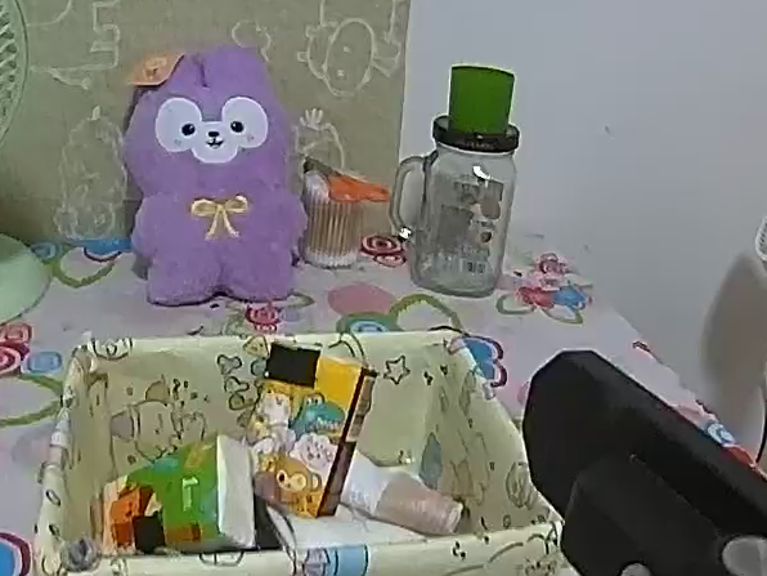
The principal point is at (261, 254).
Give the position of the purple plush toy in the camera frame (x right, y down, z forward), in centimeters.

-4.2, -7.6, 60.9

